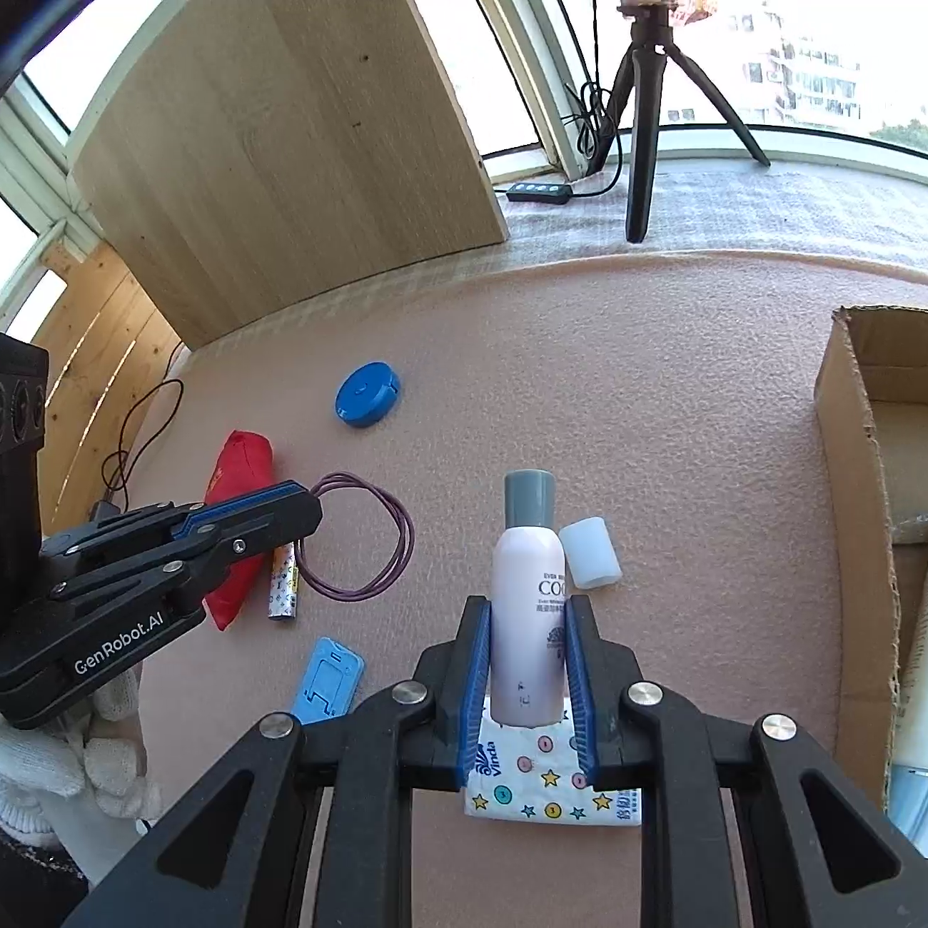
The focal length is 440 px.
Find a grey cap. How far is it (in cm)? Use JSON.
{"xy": [530, 491], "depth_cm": 12.6}
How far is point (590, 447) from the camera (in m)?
0.224
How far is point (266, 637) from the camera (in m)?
0.247
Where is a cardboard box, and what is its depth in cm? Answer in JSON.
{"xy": [886, 397], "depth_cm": 16.8}
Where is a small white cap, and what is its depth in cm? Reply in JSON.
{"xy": [589, 552], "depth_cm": 19.1}
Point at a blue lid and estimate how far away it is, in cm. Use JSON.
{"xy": [367, 394], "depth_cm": 28.2}
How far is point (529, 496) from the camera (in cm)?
12.5
